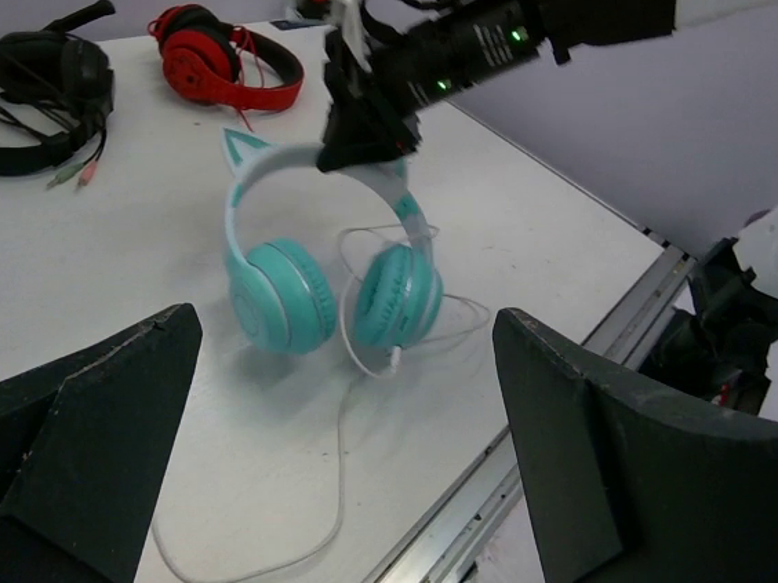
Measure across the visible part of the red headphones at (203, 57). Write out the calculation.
Actual size ≈ 19.4 cm
Endpoints: (149, 31), (294, 100)
Size in the image = √((294 − 149)² + (100 − 31)²) = 161 px
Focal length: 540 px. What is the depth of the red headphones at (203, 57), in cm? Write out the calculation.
Distance from the camera = focal length × actual size ÷ size in the image = 540 × 19.4 ÷ 161 = 65.1 cm
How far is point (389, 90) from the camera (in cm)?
39.0
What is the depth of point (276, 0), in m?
0.897
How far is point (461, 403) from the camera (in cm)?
46.0
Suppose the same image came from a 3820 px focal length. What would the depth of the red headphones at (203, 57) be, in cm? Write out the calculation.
Distance from the camera = focal length × actual size ÷ size in the image = 3820 × 19.4 ÷ 161 = 460.3 cm
